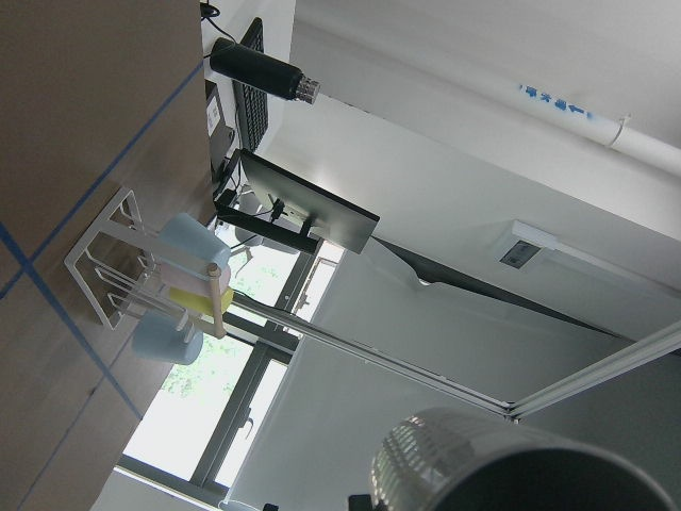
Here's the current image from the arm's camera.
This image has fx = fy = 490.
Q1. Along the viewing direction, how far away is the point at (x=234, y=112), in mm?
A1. Estimated at 1271 millimetres.

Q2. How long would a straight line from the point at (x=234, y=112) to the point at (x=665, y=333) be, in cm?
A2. approx 106.8 centimetres

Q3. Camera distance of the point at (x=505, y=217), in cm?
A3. 257.5 centimetres or so.

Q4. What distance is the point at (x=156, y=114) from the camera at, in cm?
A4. Roughly 68.6 centimetres.

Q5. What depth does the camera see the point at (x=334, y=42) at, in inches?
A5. The point at (x=334, y=42) sits about 97.9 inches away.

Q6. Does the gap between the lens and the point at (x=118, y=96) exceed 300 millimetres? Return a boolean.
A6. True

